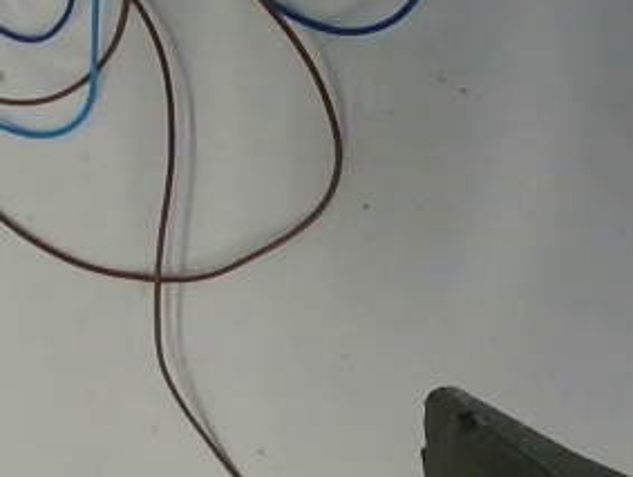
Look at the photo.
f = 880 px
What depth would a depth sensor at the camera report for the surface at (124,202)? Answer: Looks like 10.5 in.
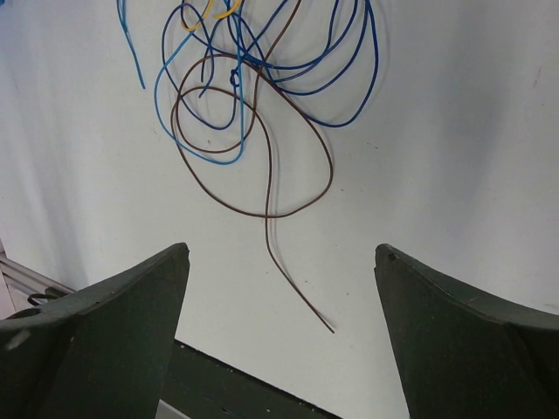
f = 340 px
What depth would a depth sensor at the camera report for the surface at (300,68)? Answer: Looks like 9.1 in.
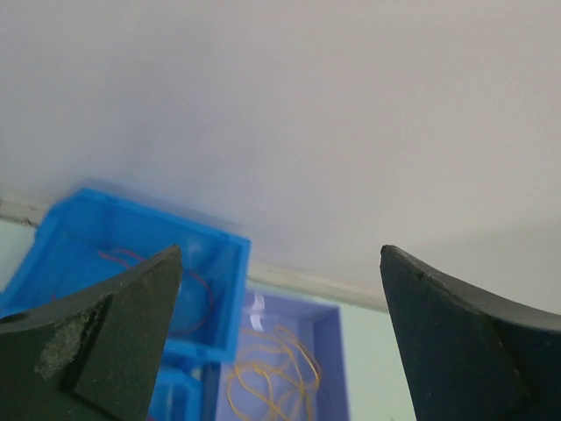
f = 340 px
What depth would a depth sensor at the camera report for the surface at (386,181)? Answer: Looks like 15.6 in.
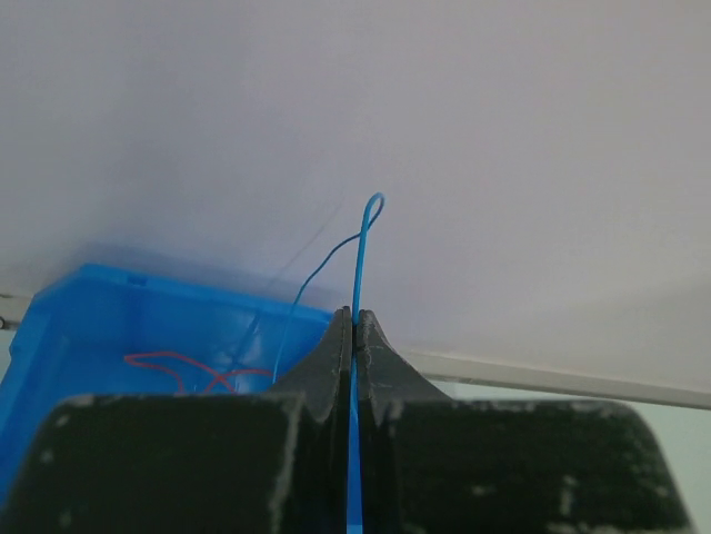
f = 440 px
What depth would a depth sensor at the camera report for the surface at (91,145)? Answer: Looks like 9.0 in.
